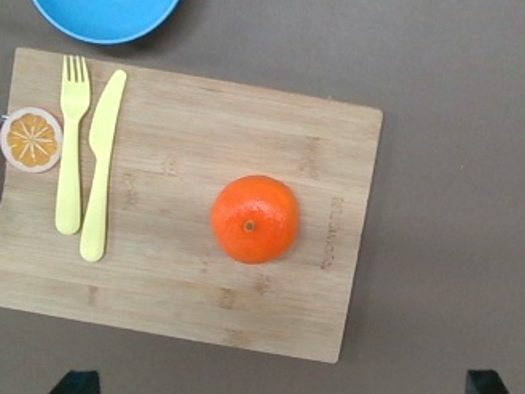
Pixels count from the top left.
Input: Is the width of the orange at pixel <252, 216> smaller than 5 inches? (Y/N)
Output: Y
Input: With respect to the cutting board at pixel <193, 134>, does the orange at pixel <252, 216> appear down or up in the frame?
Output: down
